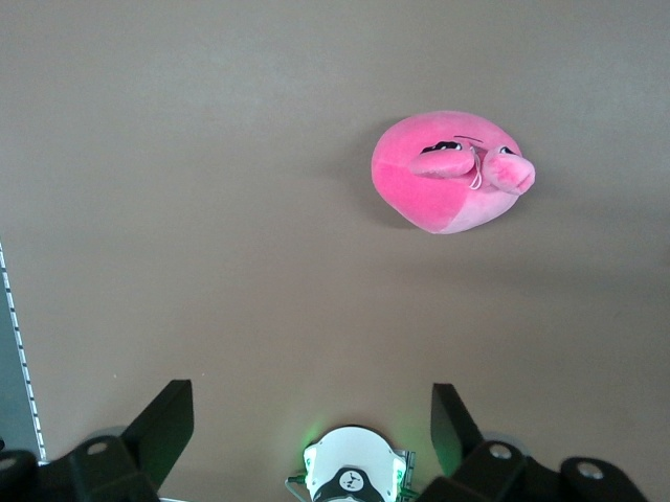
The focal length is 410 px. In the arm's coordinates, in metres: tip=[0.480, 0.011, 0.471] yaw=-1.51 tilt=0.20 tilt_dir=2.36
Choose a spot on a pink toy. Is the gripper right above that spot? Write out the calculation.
Pink toy: at (447, 167)
Where the gripper would land: (375, 231)
Error right in the picture ≈ 0.079 m
Error up in the picture ≈ 0.091 m
Picture right, in the arm's axes = (cos(yaw), sin(yaw)) = (cos(-1.51), sin(-1.51)) = (0.061, -0.998)
Picture up, in the arm's axes = (-sin(yaw), cos(yaw)) = (0.998, 0.061)
Move = error right × picture right + error up × picture up = 0.079 × (0.061, -0.998) + 0.091 × (0.998, 0.061) = (0.096, -0.073) m
Goal = tip + move = (0.480, 0.011) + (0.096, -0.073) = (0.576, -0.062) m
Distance to move = √(0.096² + (-0.073)²) = 0.121 m
Lined up (within 0.02 m)? 0.121 ≥ 0.02, so no
